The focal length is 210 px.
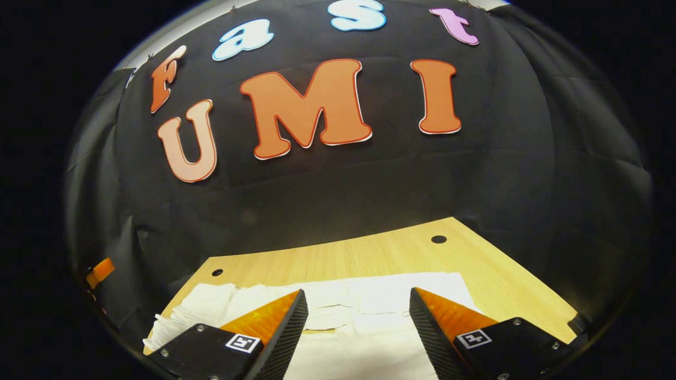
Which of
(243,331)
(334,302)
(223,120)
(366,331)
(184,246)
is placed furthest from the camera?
(184,246)

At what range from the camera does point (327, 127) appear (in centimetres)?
53.9

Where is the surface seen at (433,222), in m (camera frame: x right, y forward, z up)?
(0.397, 0.754, -0.147)

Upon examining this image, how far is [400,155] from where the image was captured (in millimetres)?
611

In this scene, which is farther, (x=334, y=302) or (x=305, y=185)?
(x=305, y=185)

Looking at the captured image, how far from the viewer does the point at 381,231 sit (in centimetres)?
73.5

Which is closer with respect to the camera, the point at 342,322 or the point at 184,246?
the point at 342,322

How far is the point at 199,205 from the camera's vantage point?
599mm

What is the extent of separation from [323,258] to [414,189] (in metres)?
0.416

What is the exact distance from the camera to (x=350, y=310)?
0.357 meters

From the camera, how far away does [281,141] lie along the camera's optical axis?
21.53 inches

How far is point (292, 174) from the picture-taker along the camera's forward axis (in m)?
0.607

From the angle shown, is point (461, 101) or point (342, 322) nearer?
point (342, 322)

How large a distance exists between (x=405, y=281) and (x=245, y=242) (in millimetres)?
586

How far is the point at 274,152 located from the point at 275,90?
0.685 ft

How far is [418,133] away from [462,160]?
230 mm

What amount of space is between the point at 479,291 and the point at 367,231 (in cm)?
46.4

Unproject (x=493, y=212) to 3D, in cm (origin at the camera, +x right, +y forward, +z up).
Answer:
(66.0, 66.1, -9.2)

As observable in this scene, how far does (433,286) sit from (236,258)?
0.718 metres

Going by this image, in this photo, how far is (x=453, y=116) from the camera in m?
0.553

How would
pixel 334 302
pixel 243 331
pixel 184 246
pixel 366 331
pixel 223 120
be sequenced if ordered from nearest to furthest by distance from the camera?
pixel 243 331 → pixel 366 331 → pixel 334 302 → pixel 223 120 → pixel 184 246

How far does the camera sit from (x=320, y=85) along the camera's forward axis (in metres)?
0.482

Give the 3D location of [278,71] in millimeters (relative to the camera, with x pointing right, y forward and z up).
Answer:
(-175, 458, 386)
